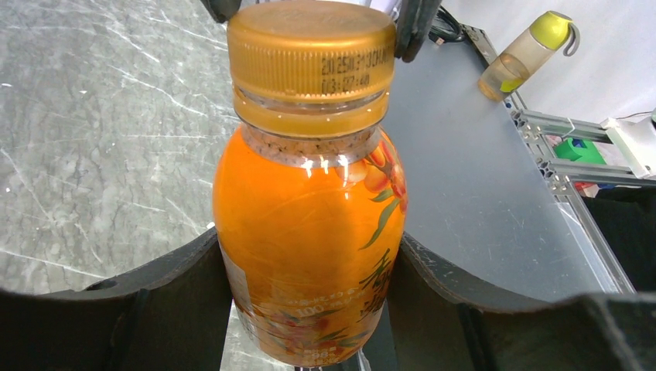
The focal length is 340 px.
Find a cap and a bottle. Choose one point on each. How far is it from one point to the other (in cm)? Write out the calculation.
Cap: at (310, 48), depth ≈ 6.4 cm
Bottle: at (310, 196), depth ≈ 8.2 cm
Gap in the image plane ≈ 2.9 cm
Depth gap = 8.2 − 6.4 = 1.8 cm
Distance = √(gap in the image plane² + depth gap²) = √(2.9² + 1.8²) = 3.4 cm
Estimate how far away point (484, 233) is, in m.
0.487
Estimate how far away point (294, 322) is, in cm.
10.6
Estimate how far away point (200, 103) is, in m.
0.428
